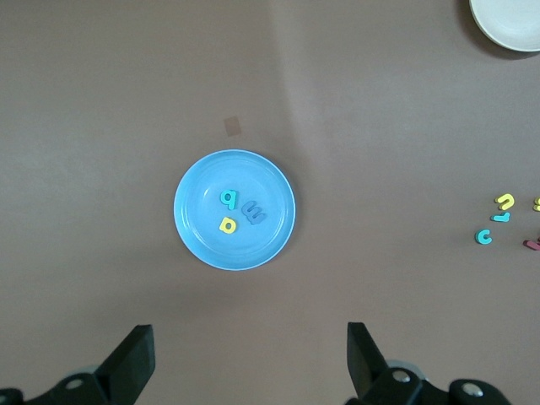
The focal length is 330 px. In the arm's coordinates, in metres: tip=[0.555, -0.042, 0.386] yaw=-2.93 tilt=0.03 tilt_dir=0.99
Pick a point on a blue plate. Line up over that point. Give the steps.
Blue plate: at (234, 207)
Going straight down, the gripper lands at: (271, 218)
Gap right in the image ≈ -0.061 m
Gap up in the image ≈ 0.020 m
Image right, in the arm's axes = (cos(yaw), sin(yaw)) = (cos(-2.93), sin(-2.93)) = (-0.978, -0.210)
Image up, in the arm's axes = (-sin(yaw), cos(yaw)) = (0.210, -0.978)
Move = gap right · image right + gap up · image up = -0.061 · (-0.978, -0.210) + 0.020 · (0.210, -0.978) = (0.064, -0.007) m
New position = tip + move = (0.555, -0.042) + (0.064, -0.007) = (0.619, -0.049) m
Distance to move = √(0.064² + (-0.007)²) = 0.064 m
Lined up already (within 0.02 m)? 0.064 ≥ 0.02, so no
